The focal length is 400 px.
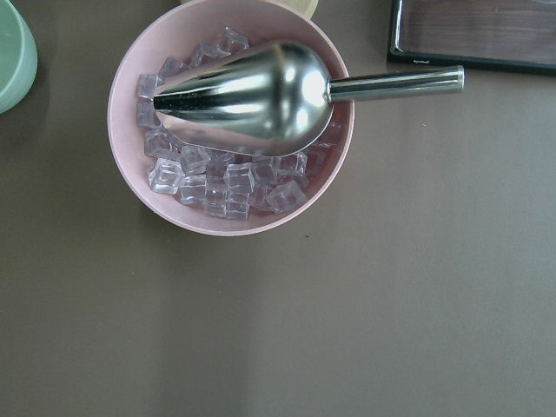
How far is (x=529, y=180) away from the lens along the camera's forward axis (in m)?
0.394

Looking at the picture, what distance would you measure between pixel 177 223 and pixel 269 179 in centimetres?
8.8

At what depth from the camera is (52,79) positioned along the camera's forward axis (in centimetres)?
43.1

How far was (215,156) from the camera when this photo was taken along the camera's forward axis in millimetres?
353

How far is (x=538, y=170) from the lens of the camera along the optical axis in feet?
1.294

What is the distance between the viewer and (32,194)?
421 millimetres

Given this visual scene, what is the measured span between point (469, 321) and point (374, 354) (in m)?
0.096

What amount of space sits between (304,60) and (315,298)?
0.222 metres

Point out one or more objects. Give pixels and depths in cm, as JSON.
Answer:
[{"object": "pink bowl", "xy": [131, 70], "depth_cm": 33.7}]

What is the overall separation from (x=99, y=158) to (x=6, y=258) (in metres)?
0.141

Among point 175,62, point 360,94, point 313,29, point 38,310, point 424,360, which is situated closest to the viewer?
point 360,94

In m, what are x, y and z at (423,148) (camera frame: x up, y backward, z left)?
(0.058, -0.403, -0.145)

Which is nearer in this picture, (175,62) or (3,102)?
(175,62)

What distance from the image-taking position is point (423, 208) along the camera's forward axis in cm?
39.7

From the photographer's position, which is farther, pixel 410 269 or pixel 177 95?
pixel 410 269

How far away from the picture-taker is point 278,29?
1.132 ft

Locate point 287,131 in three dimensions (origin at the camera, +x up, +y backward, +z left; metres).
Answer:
(0.058, -0.310, -0.007)

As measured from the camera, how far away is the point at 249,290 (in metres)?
0.400
